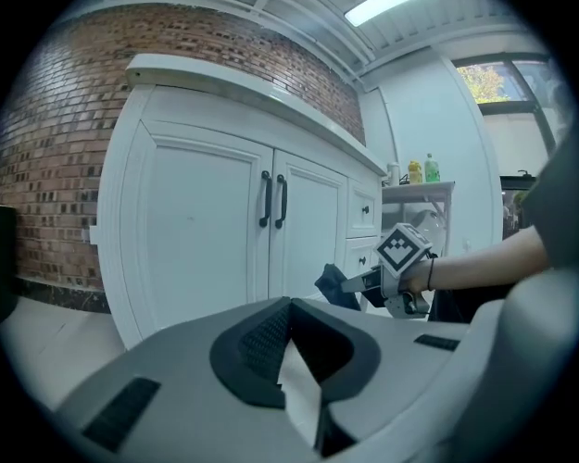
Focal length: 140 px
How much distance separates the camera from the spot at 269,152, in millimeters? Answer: ~298 millimeters
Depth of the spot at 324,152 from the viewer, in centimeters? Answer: ~40.0 centimeters
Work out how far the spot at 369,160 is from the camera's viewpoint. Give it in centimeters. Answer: ~51.9 centimeters
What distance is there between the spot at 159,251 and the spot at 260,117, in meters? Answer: ~0.358 meters
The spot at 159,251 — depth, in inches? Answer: ~7.7 inches
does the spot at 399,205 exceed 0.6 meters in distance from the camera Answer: yes
